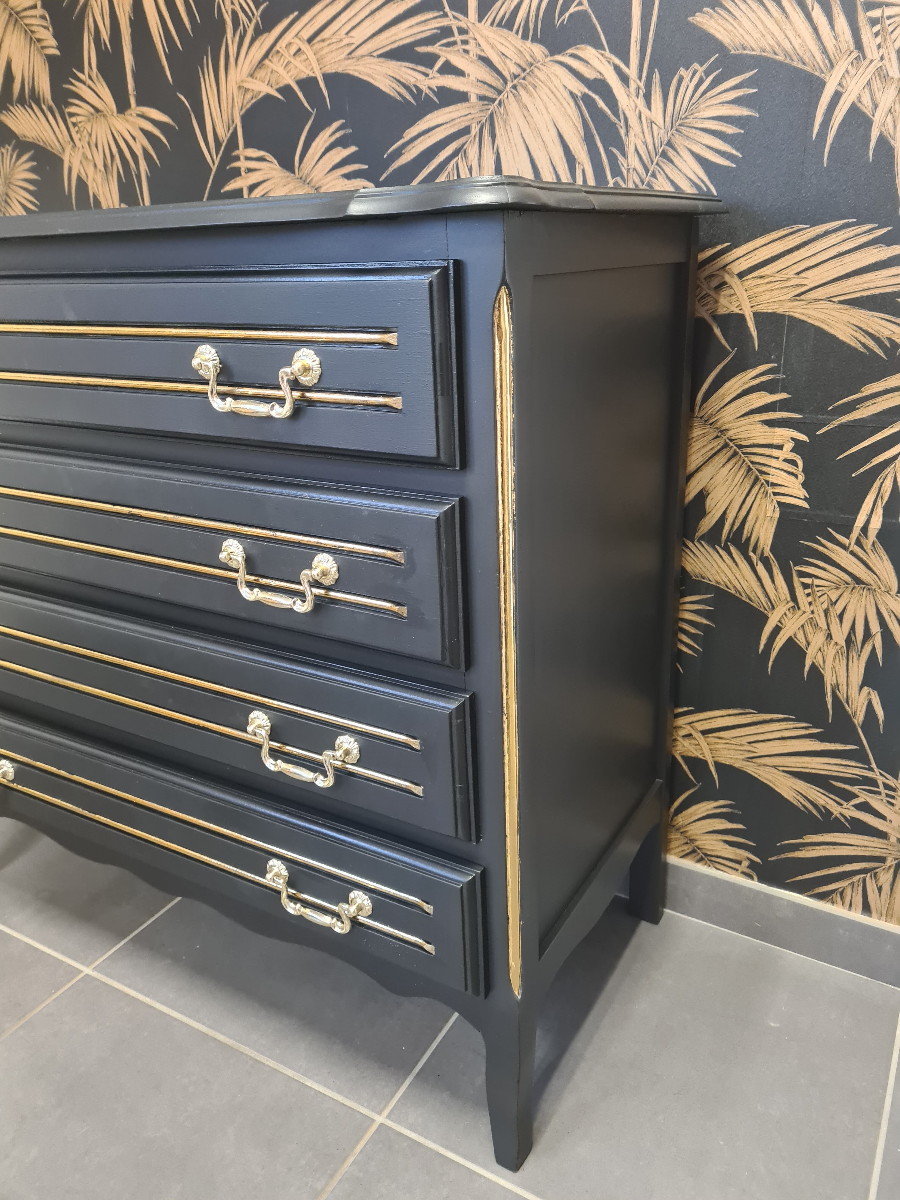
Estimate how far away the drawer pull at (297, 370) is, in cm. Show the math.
Opposite edges: (191, 364), (321, 368)
Actual size ~ 9.8 cm
Apparent size = sqrt((321 - 191)**2 + (368 - 364)**2) = 130 px
Focal length ~ 900 px
Distance = focal length * actual size / apparent size = 900 * 9.8 / 130 = 67.8 cm
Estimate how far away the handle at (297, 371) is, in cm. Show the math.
Opposite edges: (192, 367), (321, 371)
Actual size ~ 9.7 cm
Apparent size = sqrt((321 - 192)**2 + (371 - 367)**2) = 129 px
Distance = focal length * actual size / apparent size = 900 * 9.7 / 129 = 67.7 cm
